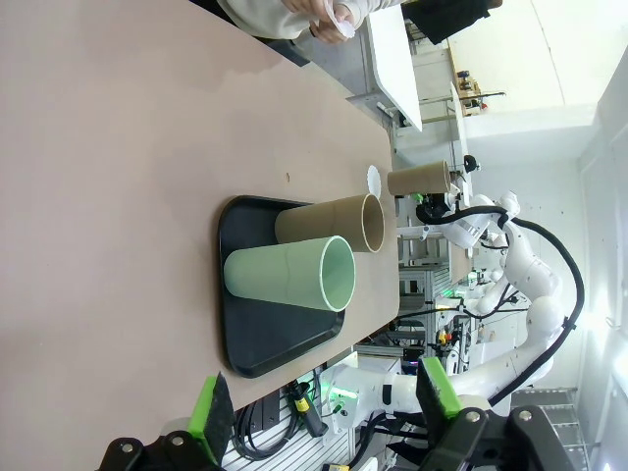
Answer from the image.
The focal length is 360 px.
how far away is the green cup at [289, 278] from the camera in this shot
Use centimeters.
Answer: Roughly 39.6 centimeters.
What depth does the camera see the point at [502, 16] at (centimeters)?
Answer: It's 371.2 centimeters away.
Which one is farther, camera-wise: the point at [376, 386] or the point at [175, 70]?
Answer: It's the point at [376, 386].
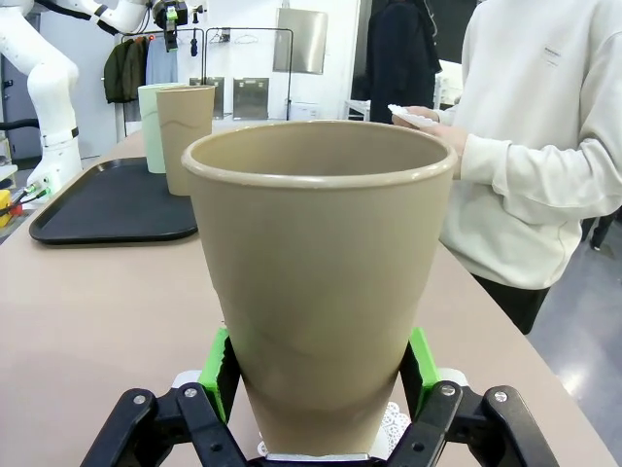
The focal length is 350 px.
how far away is the cup at [317, 281] from the camera in this shot
Use centimeters.
Answer: Roughly 7.7 centimeters.
What depth does the camera see the point at [413, 93] at (centimeters)?
Answer: It's 205.0 centimeters away.
Which one is farther, camera-wise: the coaster at [396, 424] or the point at [562, 376]?
Answer: It's the point at [562, 376].
